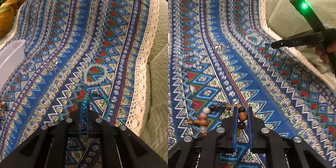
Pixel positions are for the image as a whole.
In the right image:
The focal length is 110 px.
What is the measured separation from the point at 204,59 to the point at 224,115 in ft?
0.494

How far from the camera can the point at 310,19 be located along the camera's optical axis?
15.8 centimetres

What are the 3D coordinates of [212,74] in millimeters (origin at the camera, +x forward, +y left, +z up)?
(211, 83, 20)

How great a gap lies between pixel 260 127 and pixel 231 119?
2.6 centimetres

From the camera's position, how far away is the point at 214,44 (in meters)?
0.285

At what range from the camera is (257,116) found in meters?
0.172

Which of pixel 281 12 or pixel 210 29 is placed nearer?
pixel 210 29

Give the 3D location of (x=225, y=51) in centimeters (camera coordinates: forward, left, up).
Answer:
(27.0, 7.0, 8.7)

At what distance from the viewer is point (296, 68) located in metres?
0.286

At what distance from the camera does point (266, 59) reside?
0.285 metres

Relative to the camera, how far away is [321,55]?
206mm

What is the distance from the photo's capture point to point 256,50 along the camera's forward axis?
30.3cm

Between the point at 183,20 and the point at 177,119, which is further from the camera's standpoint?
the point at 183,20

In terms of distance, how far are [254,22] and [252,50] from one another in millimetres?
214

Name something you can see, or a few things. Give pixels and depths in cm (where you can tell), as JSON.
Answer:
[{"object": "patterned cloth", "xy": [276, 78], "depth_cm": 24.2}, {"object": "brown bead bracelet", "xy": [243, 117]}]

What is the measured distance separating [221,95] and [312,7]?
1.323 feet

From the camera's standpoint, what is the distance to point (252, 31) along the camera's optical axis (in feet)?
1.290

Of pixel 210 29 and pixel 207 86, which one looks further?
pixel 210 29
